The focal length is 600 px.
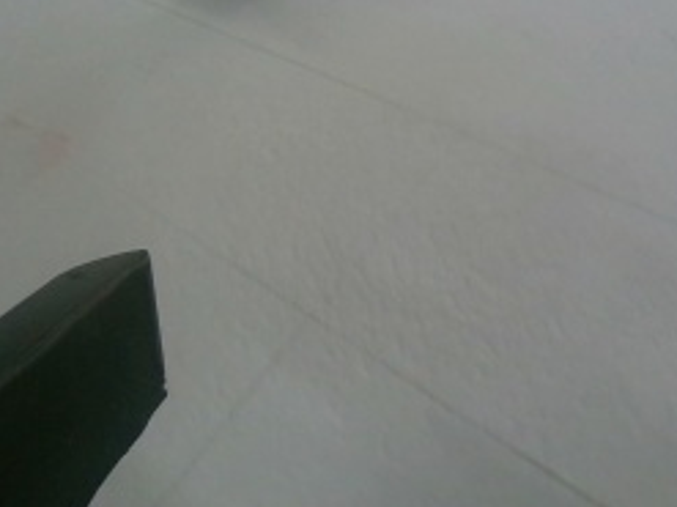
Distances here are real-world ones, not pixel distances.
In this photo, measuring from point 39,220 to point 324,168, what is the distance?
11.9 centimetres

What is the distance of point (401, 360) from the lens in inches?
7.37

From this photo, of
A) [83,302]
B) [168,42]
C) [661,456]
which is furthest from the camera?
[168,42]

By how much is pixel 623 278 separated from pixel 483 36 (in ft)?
0.420

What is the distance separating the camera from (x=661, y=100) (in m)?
0.215

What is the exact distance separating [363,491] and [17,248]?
0.169m

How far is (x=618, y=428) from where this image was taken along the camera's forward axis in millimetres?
162

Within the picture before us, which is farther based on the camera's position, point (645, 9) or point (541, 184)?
point (645, 9)

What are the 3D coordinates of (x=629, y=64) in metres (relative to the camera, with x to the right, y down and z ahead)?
(0.118, -0.077, 0.228)

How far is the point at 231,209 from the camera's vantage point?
0.770 feet

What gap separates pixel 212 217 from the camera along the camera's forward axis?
0.235 metres

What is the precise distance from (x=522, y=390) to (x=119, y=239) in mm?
160

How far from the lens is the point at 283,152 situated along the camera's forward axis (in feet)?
0.800

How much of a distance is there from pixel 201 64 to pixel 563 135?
16.9 cm

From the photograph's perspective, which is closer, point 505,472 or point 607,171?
point 505,472

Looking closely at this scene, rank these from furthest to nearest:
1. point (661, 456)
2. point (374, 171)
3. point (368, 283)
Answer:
point (374, 171), point (368, 283), point (661, 456)

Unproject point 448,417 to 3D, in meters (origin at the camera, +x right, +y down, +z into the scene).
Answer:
(0.033, 0.049, 0.175)

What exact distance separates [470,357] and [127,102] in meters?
0.196

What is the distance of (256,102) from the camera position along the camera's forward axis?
26.3 centimetres

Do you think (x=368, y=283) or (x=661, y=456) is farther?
(x=368, y=283)

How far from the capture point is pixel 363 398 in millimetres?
184

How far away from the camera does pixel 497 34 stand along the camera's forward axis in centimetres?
25.2

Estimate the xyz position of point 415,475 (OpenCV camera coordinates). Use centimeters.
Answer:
(2.2, 6.3, 16.9)
